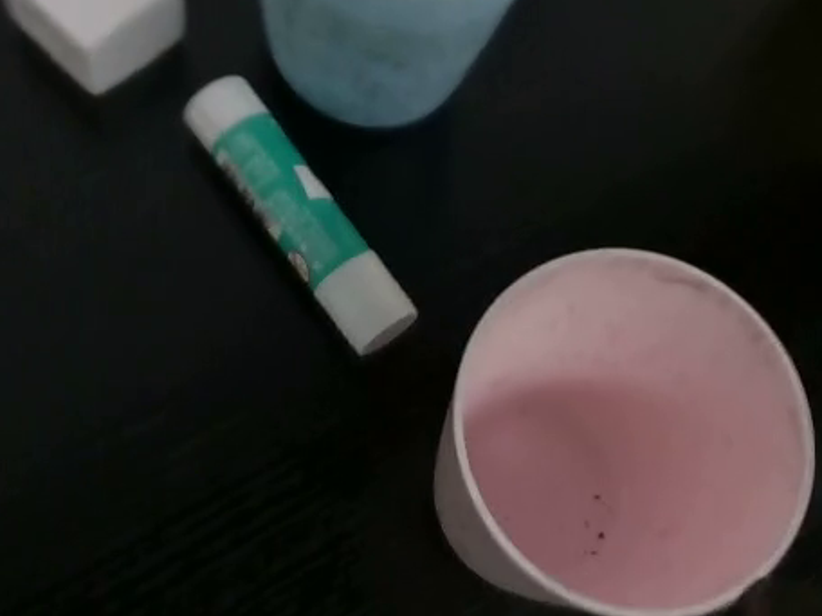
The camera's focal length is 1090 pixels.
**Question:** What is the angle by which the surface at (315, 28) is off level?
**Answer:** approximately 82°

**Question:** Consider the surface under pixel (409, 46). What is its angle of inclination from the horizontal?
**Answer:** approximately 81°

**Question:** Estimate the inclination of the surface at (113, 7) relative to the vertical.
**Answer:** approximately 85°

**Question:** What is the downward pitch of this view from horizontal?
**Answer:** approximately 66°

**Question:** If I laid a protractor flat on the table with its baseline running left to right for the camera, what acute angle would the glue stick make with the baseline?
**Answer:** approximately 54°

